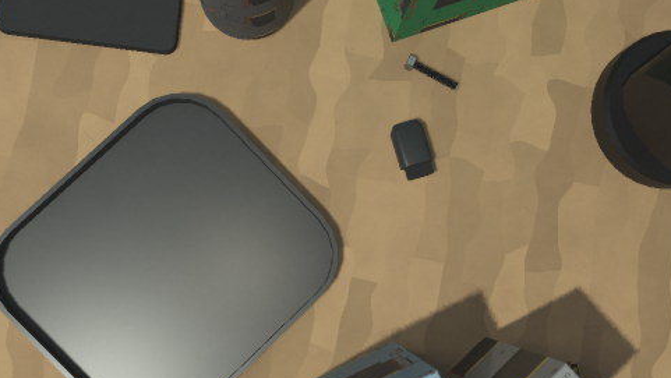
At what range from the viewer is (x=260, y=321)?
2.181 ft

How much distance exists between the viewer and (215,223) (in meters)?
0.671

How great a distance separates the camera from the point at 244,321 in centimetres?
66.4

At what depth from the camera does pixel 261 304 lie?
66.6 cm

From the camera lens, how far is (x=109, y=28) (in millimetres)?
677

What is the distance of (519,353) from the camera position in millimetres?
562

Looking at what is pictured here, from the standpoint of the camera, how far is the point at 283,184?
2.220 feet

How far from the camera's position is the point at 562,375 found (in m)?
0.473

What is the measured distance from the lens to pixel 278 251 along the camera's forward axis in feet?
2.203
